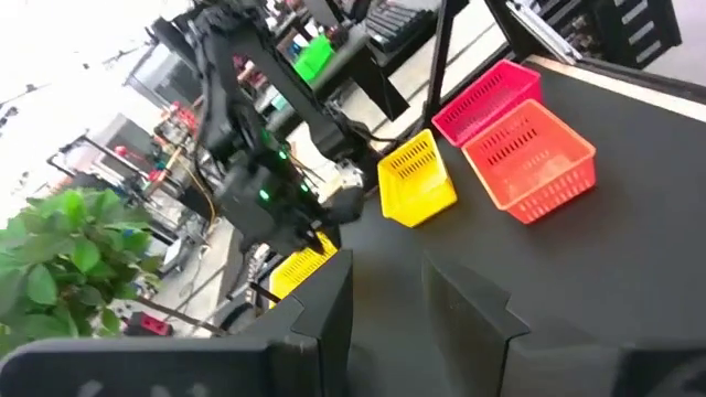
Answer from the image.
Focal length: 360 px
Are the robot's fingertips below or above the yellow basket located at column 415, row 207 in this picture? Below.
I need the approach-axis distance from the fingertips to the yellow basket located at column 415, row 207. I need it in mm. 411 millimeters.
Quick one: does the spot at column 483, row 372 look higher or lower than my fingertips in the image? Lower.
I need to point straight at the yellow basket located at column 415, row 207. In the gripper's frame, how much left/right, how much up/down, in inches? Right: 3 inches; down: 5 inches.
